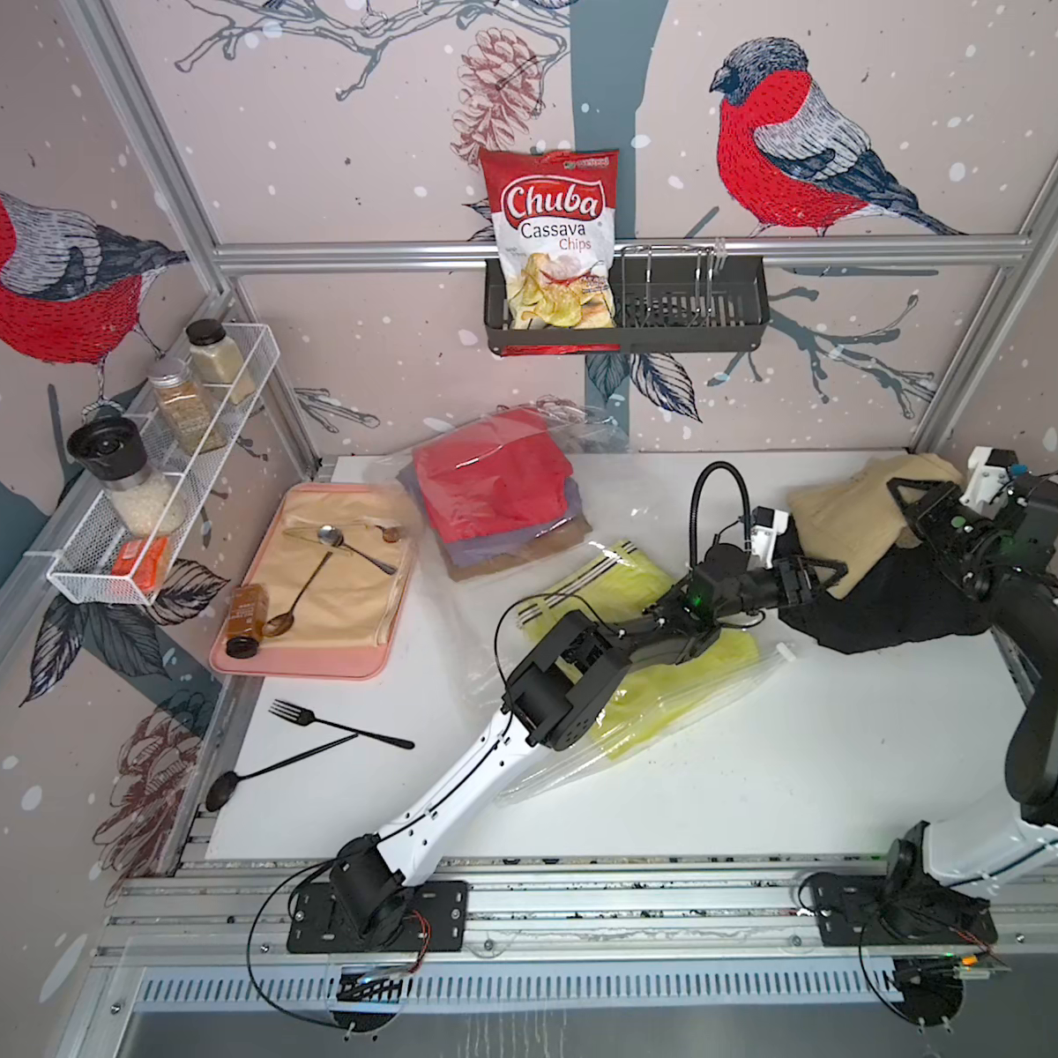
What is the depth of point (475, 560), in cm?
98.8
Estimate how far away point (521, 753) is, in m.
0.67
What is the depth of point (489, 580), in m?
1.05
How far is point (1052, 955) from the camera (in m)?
0.76
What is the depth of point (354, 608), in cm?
101.7
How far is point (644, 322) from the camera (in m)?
1.08
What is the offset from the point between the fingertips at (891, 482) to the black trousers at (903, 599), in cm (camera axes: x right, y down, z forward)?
4.8, 17.2, 6.4
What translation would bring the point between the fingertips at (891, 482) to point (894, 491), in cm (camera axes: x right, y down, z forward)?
-0.7, 1.3, -2.1
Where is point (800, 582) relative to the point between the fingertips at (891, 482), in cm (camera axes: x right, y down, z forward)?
-13.2, 13.7, -1.8
